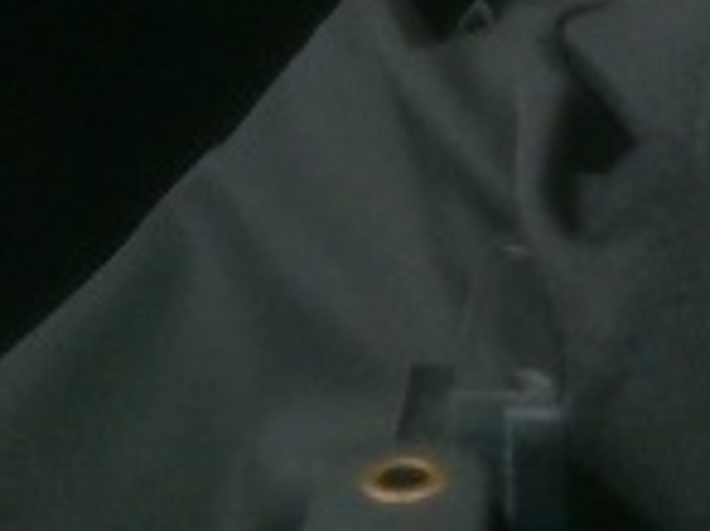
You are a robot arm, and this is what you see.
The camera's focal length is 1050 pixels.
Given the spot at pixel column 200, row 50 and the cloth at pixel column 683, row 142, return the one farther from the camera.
the spot at pixel column 200, row 50
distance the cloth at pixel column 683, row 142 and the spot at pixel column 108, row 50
1005 millimeters
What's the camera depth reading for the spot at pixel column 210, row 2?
1100 millimeters
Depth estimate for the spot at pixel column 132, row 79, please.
1081 millimeters
